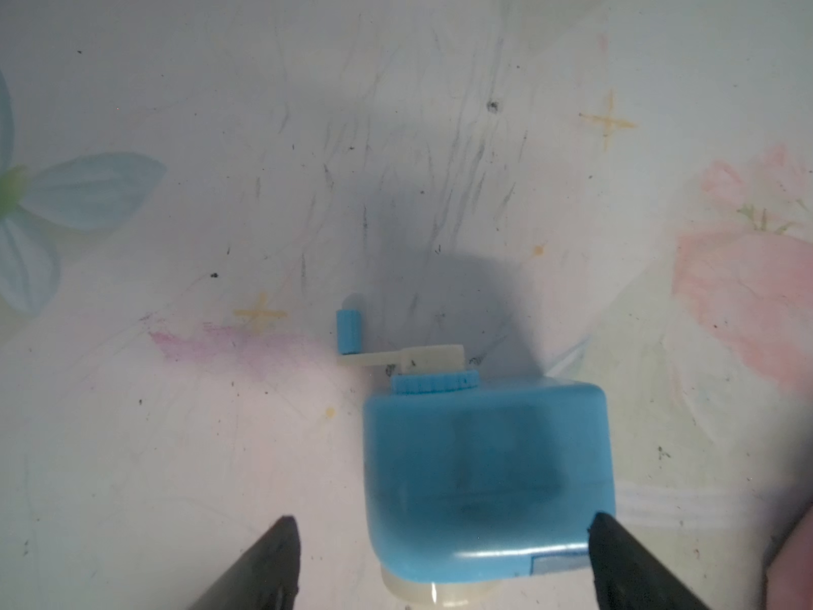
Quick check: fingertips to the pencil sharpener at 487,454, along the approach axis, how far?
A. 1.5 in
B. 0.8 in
B
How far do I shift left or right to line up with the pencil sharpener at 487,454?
right: 0.6 in
